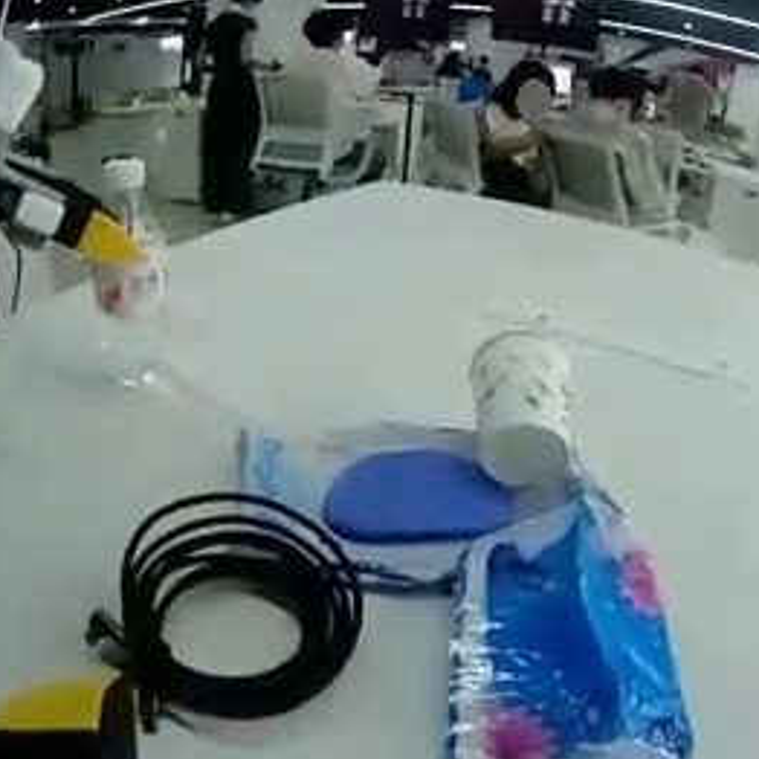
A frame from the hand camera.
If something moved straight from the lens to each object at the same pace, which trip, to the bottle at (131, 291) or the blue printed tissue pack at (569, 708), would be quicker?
the blue printed tissue pack
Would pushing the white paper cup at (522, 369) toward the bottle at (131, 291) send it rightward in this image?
no
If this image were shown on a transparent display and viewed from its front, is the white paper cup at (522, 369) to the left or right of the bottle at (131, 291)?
right
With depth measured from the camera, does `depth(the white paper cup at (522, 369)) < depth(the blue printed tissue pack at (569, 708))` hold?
no
